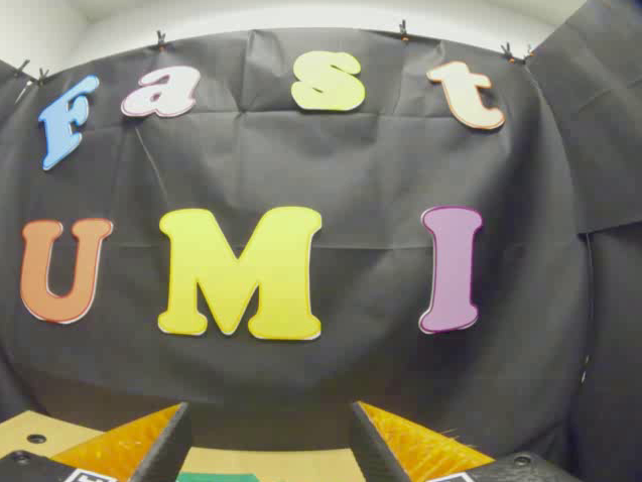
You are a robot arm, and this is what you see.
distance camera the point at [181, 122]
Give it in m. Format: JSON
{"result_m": 0.742}
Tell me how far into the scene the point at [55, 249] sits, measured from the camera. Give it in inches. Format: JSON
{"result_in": 24.1}
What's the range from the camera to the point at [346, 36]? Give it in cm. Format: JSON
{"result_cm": 90.4}
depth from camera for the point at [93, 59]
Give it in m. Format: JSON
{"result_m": 0.827}
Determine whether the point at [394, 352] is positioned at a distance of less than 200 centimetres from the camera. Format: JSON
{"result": true}
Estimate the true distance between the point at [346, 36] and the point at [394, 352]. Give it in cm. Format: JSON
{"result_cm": 110.3}
